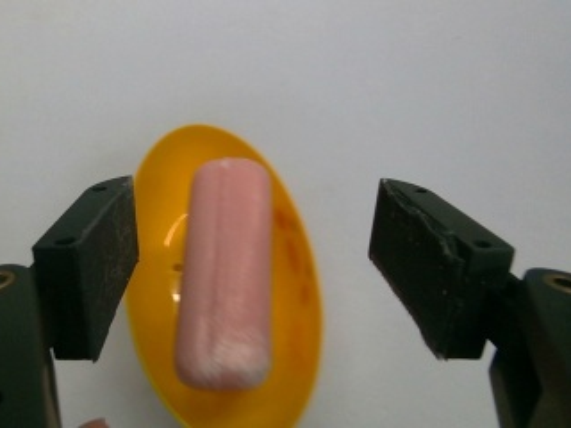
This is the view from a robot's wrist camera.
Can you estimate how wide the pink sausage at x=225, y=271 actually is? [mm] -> Maybe 26 mm.
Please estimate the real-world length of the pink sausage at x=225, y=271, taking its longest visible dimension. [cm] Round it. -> Around 7 cm long.
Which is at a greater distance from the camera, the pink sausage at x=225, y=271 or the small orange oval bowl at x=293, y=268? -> The small orange oval bowl, I'd say.
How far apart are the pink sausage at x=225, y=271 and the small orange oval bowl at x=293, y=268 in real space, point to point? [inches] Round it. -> It's about 2 in.
